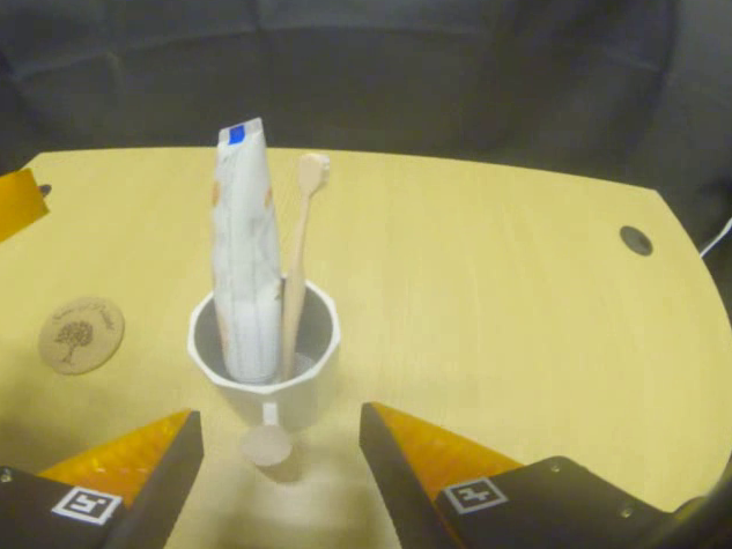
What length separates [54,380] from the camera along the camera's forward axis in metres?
0.224

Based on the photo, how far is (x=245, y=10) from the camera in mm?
374

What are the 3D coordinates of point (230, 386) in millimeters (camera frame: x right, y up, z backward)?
(-62, -63, -164)

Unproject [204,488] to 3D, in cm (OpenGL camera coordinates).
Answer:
(-9.7, -17.0, -19.7)

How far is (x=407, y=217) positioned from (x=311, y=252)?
122 millimetres

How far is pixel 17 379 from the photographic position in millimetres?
212

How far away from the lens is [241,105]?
0.491 metres

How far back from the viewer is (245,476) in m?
0.209

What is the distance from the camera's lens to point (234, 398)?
0.180 metres

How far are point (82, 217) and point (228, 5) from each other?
40.4 centimetres

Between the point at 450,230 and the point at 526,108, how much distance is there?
0.253m

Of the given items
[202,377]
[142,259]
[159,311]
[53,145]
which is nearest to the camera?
[202,377]

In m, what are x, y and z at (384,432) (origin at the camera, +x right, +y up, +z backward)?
(0.010, -0.069, -0.133)

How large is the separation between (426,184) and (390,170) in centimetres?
5.6

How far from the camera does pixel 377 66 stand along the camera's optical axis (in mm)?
432

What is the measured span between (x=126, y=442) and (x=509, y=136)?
56.9cm

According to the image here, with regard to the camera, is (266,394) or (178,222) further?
(178,222)

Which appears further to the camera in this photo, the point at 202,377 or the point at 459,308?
the point at 459,308

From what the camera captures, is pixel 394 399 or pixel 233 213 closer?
pixel 233 213

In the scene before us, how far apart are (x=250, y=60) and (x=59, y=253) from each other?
40.4 cm

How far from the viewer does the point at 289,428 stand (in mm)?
228

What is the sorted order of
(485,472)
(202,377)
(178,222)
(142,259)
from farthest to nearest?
(178,222)
(142,259)
(202,377)
(485,472)

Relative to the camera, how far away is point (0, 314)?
0.251m
